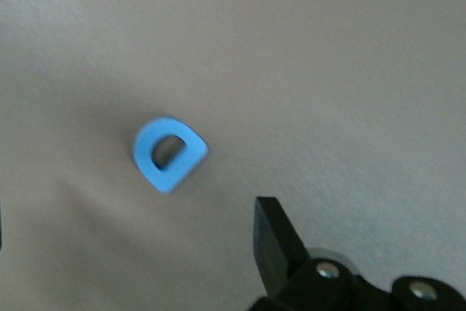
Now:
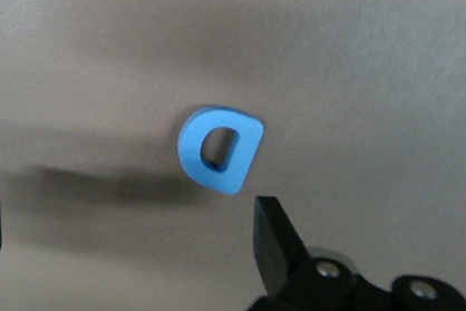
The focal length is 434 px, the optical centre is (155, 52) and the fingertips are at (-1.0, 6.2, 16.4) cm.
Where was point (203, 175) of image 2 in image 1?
[148, 169]
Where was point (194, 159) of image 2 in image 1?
[145, 154]
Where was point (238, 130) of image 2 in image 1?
[187, 145]
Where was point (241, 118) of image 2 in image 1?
[194, 135]
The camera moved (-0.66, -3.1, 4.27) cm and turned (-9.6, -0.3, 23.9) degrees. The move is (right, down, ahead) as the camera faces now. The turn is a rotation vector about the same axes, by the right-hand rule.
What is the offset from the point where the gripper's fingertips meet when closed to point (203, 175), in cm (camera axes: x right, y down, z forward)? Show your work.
Same point in image 1: (148, 169)
Lens distortion: small
Without the rotation = (148, 169) rotated by (9.6, 0.3, -23.9) degrees = (182, 88)
Shift in y = 88 - 175 = -87 px
Pixels from centre = 88 - 52 = 36 px
Depth = (focal length * move down - pixels from centre * move ahead) / shift = (434 * (-3.1) - 36 * 4.27) / (-87) = (-1345.4 - 153.72) / (-87) = -1499.12 / (-87) = 17.2 cm
Right of the camera = (x - centre x) * depth / focal length = (203 - 155) * 17.2 / 434 = 1.9 cm
Down from the camera = (y - centre y) * depth / focal length = (175 - 52) * 17.2 / 434 = 4.9 cm
From the fingertips = (right, down, depth) - fingertips = (1.9, 4.9, 17.2) - (-1.0, 6.2, 16.4) = (2.9, -1.3, 0.8) cm
Is that point where the fingertips would close? maybe
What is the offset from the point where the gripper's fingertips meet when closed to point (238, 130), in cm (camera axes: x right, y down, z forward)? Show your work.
Same point in image 1: (187, 145)
Lens distortion: small
Without the rotation = (187, 145) rotated by (9.6, 0.3, -23.9) degrees = (208, 52)
Shift in y = 52 - 130 = -78 px
Pixels from centre = 52 - 52 = 0 px
Depth = (focal length * move down - pixels from centre * move ahead) / shift = (434 * (-3.1) - 0 * 4.27) / (-78) = (-1345.4 - 0) / (-78) = -1345.4 / (-78) = 17.2 cm
Right of the camera = (x - centre x) * depth / focal length = (238 - 155) * 17.2 / 434 = 3.3 cm
Down from the camera = (y - centre y) * depth / focal length = (130 - 52) * 17.2 / 434 = 3.1 cm
From the fingertips = (right, down, depth) - fingertips = (3.3, 3.1, 17.2) - (-1.0, 6.2, 16.4) = (4.3, -3.1, 0.8) cm
Is that point where the fingertips would close? no
